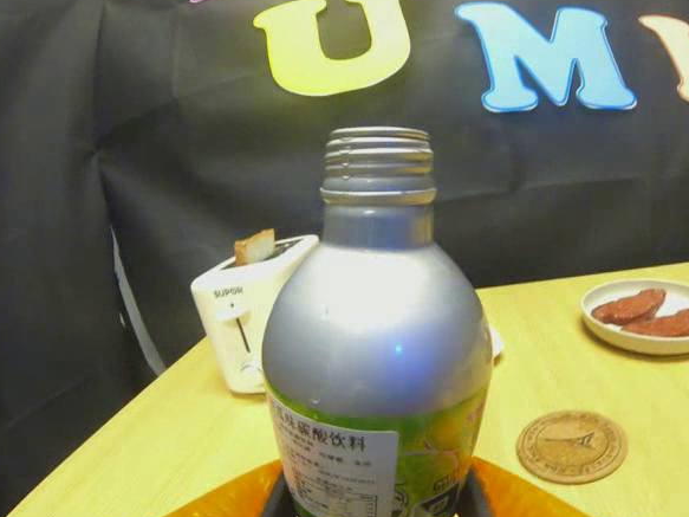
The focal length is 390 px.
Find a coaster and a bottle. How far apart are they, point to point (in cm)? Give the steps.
Coaster: pixel (571, 446), depth: about 25.8 cm
Bottle: pixel (376, 366), depth: about 8.2 cm
Offset across the image: about 18.4 cm
Depth offset = 25.8 - 8.2 = 17.6 cm
Straight-line distance = sqrt(offset across the image^2 + depth offset^2) = sqrt(18.4^2 + 17.6^2) = 25.5 cm
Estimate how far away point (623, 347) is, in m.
0.363
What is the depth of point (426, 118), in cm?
60.1
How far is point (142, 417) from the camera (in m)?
0.404
